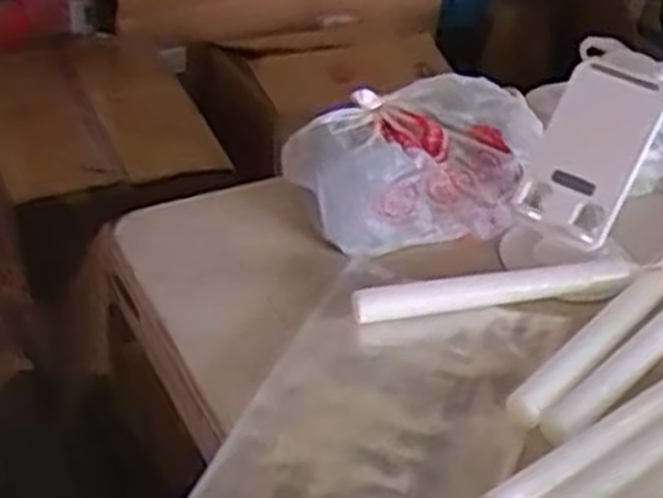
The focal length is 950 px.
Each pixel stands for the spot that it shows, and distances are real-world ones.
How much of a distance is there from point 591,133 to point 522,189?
6.2 centimetres

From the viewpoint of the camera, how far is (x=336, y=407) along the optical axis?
54.8 centimetres

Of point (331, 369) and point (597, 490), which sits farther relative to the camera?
point (331, 369)

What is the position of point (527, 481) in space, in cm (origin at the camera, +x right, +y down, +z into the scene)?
(10.4, 12.4, 50.0)

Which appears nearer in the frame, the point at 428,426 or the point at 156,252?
the point at 428,426

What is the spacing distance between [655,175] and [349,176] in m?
0.277

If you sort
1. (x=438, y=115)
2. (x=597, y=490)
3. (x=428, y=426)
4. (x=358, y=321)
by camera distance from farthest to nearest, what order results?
1. (x=438, y=115)
2. (x=358, y=321)
3. (x=428, y=426)
4. (x=597, y=490)

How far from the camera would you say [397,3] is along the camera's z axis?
6.823 feet

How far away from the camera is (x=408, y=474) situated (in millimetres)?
517

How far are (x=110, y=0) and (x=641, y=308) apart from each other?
1.387 meters

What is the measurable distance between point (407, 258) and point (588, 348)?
149 millimetres

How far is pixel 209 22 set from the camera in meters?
1.770

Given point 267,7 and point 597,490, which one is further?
point 267,7

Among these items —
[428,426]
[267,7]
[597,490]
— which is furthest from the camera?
[267,7]

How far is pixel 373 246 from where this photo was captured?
0.671 m

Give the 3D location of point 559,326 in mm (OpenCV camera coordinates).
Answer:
(150, 51, 619)

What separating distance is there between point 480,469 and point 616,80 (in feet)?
0.920

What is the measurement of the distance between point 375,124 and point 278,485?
0.291m

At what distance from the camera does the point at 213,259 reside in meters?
0.672

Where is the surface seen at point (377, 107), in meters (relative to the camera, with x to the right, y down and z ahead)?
(0.035, -0.105, 0.708)

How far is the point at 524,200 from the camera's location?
2.140ft

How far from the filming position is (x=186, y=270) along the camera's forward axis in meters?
0.659

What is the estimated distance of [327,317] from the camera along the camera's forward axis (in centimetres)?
61.2
